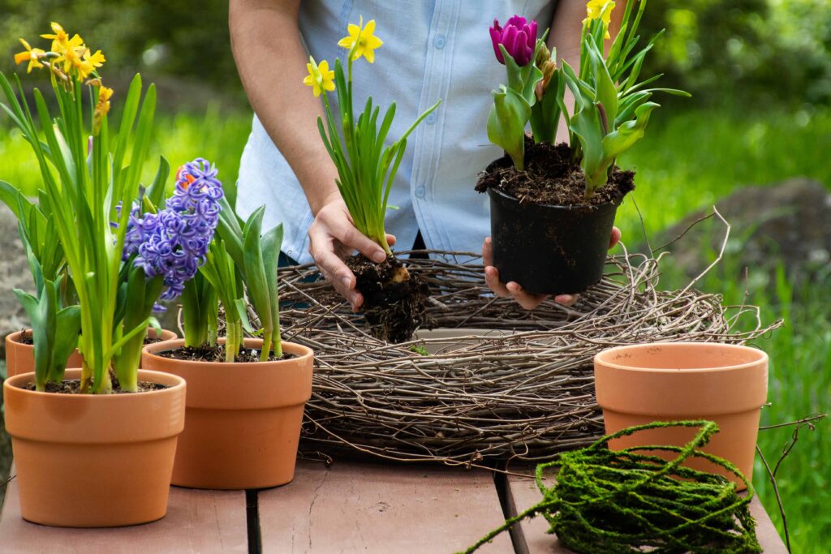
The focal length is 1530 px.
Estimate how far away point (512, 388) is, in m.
1.302
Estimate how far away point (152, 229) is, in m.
1.137
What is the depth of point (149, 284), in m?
1.162
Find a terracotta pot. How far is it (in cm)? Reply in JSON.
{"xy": [686, 395], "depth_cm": 118.5}
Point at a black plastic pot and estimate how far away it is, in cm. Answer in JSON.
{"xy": [549, 242], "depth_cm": 143.1}
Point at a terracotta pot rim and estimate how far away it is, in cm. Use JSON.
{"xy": [224, 364], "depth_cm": 120.5}
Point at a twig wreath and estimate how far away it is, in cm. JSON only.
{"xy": [484, 366], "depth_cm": 132.6}
